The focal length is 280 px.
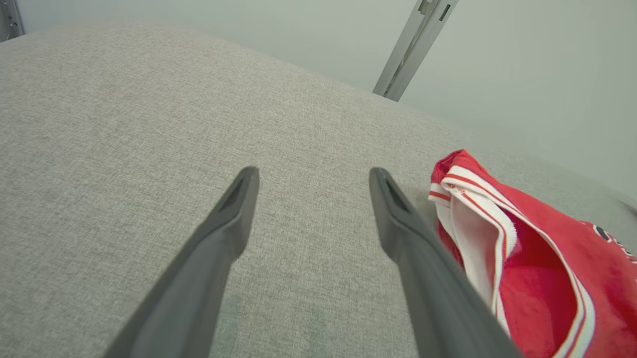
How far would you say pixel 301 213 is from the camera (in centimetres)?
20.2

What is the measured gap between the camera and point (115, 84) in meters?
0.234

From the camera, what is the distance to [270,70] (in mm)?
353

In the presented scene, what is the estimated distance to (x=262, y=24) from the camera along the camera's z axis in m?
0.615

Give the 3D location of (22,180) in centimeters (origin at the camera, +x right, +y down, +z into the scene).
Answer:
(-18.3, 0.1, 15.3)

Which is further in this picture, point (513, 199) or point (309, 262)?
point (513, 199)

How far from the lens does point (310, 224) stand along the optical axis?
0.199 meters

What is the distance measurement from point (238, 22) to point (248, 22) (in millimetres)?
26

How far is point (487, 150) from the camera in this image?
39.1cm

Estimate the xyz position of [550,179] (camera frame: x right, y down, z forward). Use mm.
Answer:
(331, 0, 394)

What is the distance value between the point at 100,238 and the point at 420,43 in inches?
27.74

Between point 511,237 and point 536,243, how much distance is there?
31mm

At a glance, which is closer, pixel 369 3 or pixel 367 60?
pixel 369 3

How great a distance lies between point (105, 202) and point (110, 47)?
0.725ft

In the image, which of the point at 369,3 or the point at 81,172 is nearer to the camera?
the point at 81,172

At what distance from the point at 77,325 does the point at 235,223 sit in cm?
11.9

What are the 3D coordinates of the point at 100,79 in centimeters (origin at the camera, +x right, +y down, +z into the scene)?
(-20.2, -9.2, 23.3)

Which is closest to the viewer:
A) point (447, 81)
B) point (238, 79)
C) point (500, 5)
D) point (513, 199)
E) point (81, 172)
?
point (81, 172)

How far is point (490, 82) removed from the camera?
0.683 m

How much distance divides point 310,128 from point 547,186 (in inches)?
12.89

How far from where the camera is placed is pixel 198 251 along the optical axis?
0.067m

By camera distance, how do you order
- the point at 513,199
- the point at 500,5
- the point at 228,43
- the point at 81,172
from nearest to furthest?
the point at 81,172
the point at 513,199
the point at 228,43
the point at 500,5

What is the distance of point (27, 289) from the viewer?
12.4 cm
